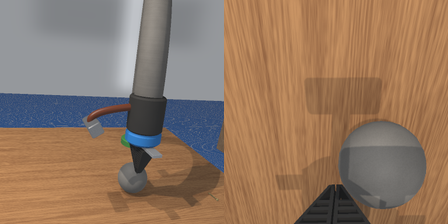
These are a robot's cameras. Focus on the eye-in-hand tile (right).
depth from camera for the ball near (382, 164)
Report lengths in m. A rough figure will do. 0.12 m.
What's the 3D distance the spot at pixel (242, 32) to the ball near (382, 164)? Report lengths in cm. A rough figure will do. 13 cm.
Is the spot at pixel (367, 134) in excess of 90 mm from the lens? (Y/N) Y.
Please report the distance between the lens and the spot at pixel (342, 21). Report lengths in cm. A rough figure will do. 15 cm.
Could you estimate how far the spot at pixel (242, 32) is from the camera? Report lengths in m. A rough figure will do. 0.15 m.
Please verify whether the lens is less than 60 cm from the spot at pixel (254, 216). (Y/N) Y.
